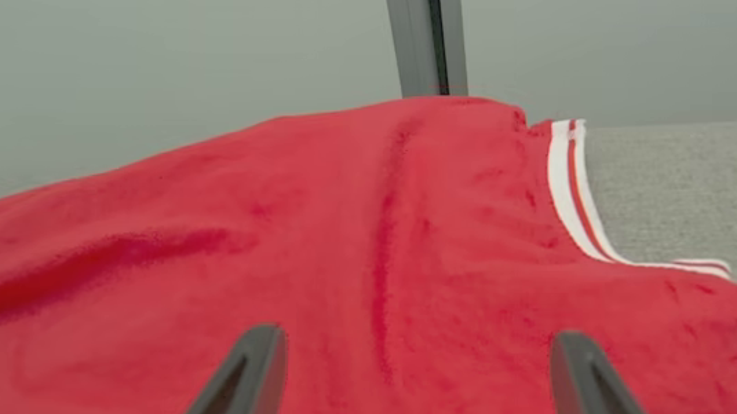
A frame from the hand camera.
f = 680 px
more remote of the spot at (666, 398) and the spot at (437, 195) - The spot at (437, 195).
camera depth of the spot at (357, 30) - 63.7 cm.
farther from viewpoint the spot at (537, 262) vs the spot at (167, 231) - The spot at (167, 231).
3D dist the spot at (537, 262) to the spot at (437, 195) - 5.4 cm.
